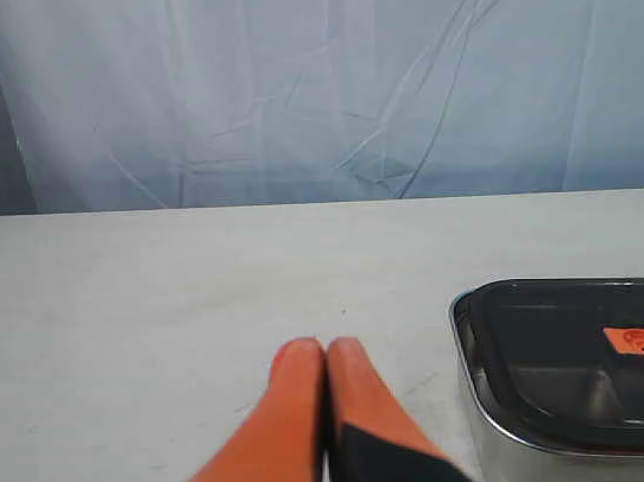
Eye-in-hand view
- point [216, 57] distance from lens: 68.8 centimetres
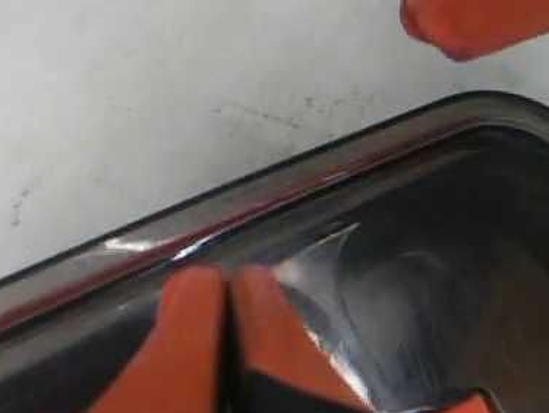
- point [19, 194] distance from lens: 24.1 centimetres
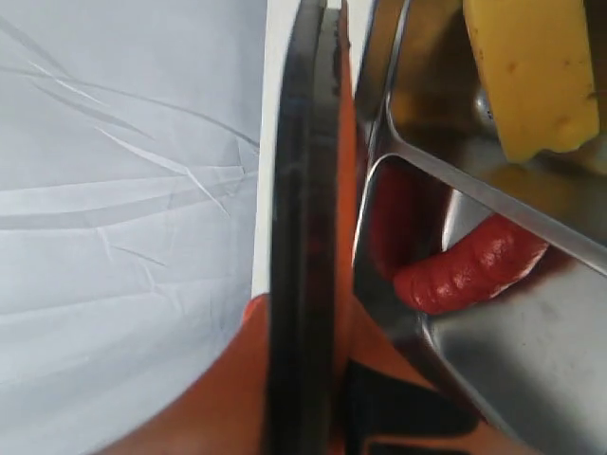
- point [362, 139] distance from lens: 21.8 centimetres
